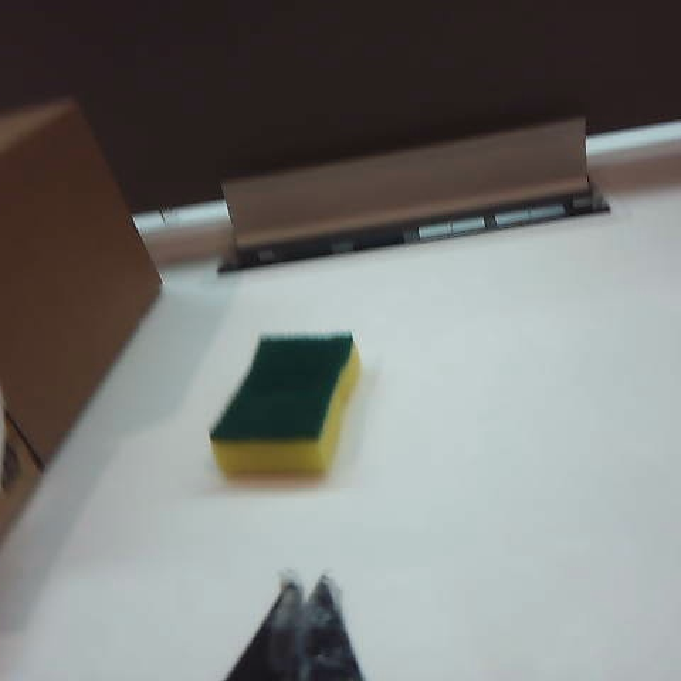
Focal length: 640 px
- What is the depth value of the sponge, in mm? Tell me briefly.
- The sponge lies at roughly 379 mm from the camera.
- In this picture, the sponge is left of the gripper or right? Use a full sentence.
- Relative to my fingers, the sponge is on my left.
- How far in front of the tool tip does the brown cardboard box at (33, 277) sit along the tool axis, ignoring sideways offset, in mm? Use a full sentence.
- The forward offset of the brown cardboard box at (33, 277) from the gripper's fingertips along the gripper's axis is 332 mm.
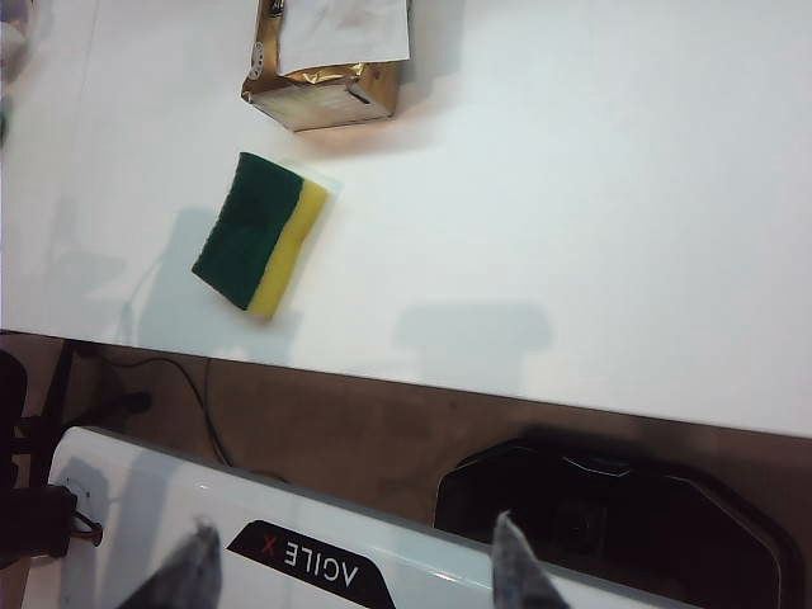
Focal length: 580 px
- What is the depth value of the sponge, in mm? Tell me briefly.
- The sponge lies at roughly 406 mm from the camera.
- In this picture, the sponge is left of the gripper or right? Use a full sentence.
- Relative to my fingers, the sponge is on my left.
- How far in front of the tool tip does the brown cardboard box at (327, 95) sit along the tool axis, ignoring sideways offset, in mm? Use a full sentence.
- The forward offset of the brown cardboard box from the gripper's fingertips along the gripper's axis is 326 mm.
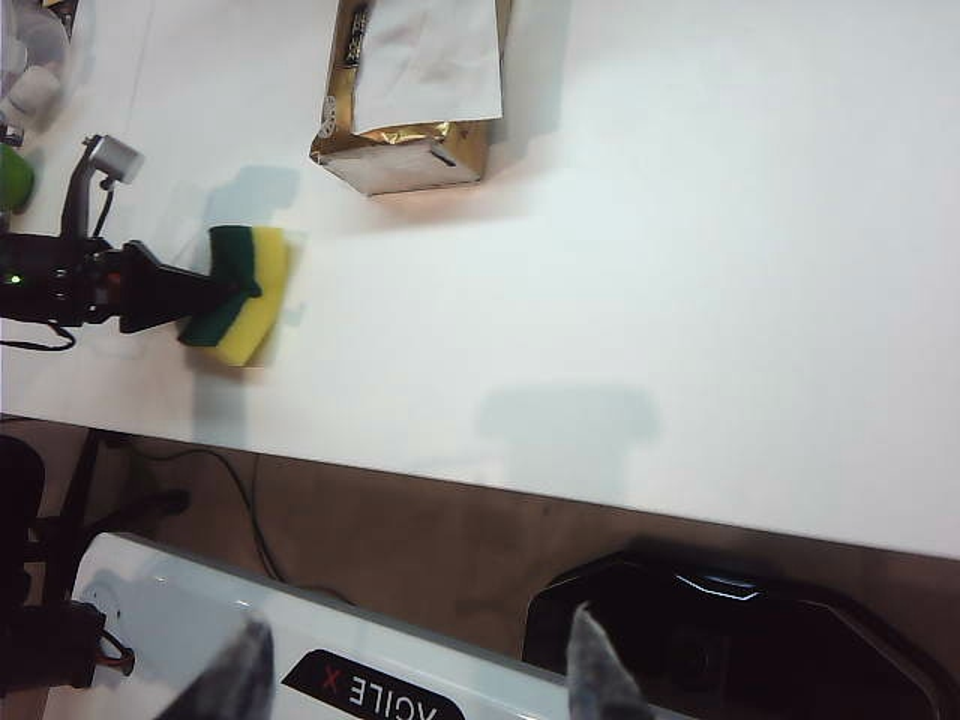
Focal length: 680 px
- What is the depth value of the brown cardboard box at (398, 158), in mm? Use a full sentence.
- The brown cardboard box lies at roughly 392 mm from the camera.
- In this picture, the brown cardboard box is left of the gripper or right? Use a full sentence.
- Relative to my fingers, the brown cardboard box is on my left.
